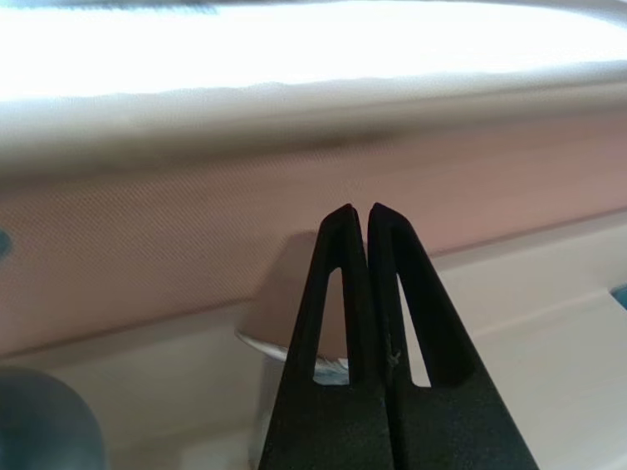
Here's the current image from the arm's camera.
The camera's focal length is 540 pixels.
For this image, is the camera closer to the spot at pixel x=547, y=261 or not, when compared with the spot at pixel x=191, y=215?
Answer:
No.
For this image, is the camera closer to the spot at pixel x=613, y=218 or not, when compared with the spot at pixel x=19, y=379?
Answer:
No.
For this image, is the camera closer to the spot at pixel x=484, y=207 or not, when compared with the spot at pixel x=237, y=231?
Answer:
No.
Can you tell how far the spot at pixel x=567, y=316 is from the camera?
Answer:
402 millimeters.
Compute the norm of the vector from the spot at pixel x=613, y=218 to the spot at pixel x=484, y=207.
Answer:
128 millimeters.
